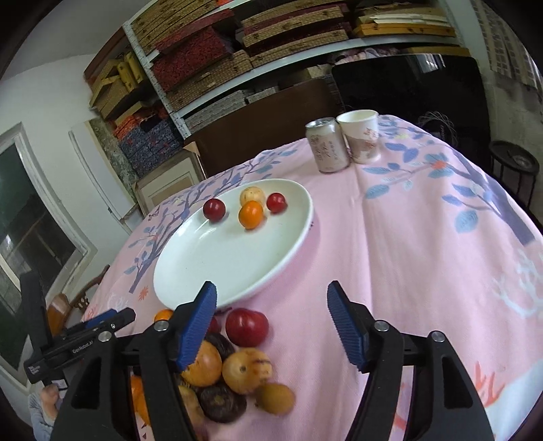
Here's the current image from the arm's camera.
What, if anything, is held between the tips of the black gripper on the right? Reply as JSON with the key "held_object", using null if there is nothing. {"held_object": null}
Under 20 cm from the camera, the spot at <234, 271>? Nope
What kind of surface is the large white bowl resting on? It rests on a table covered with a pink cloth that has a leaf and flower pattern.
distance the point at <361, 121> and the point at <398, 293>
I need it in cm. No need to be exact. 26 cm
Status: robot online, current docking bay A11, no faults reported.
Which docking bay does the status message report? A11
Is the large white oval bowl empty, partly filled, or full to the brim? Partly filled
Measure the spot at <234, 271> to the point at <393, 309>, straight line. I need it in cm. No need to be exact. 19 cm
